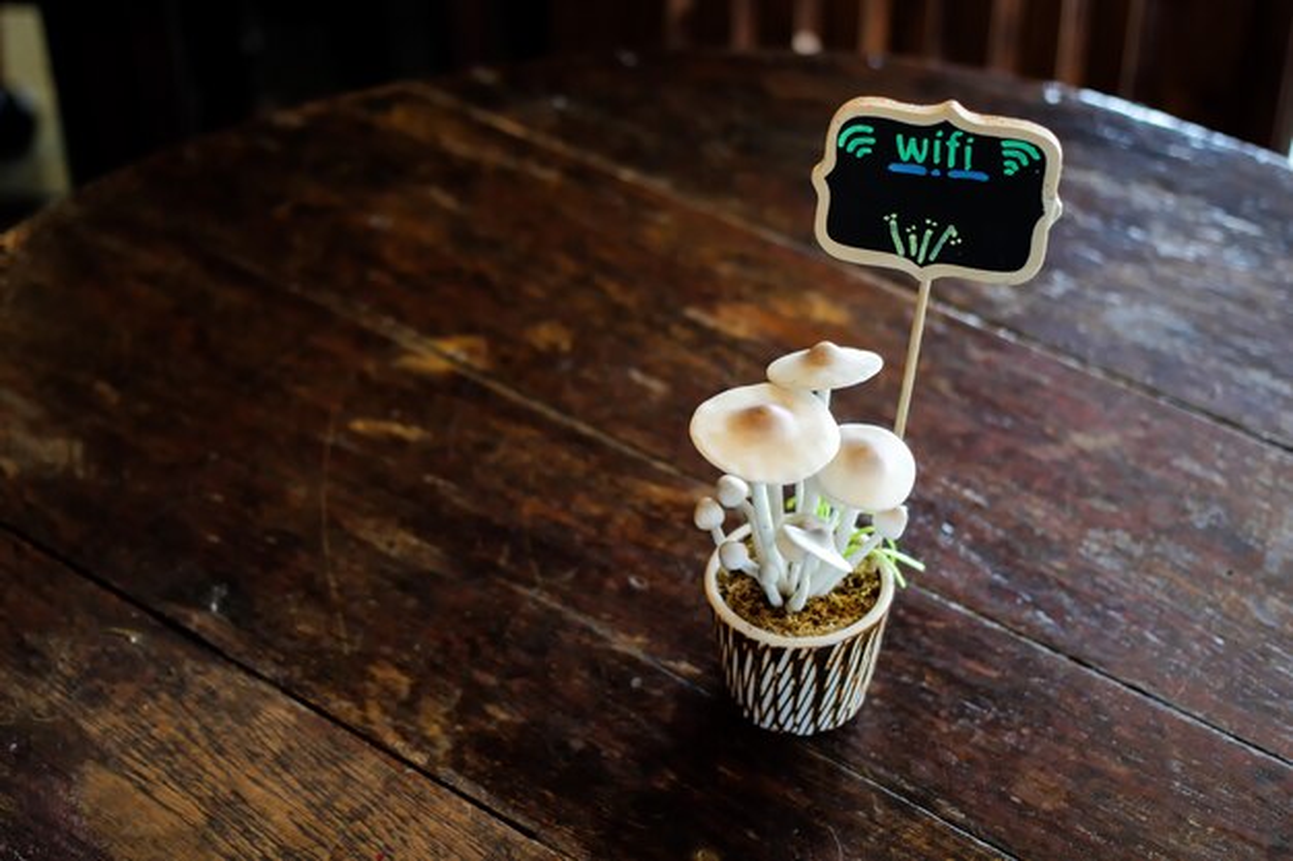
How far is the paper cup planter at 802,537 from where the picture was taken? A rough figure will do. About 91 cm
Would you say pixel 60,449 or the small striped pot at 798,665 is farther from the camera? Pixel 60,449
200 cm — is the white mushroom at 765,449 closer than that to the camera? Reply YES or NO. YES
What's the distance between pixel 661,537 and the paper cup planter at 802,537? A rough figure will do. About 17 cm
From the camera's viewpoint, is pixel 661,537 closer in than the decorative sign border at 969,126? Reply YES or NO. NO
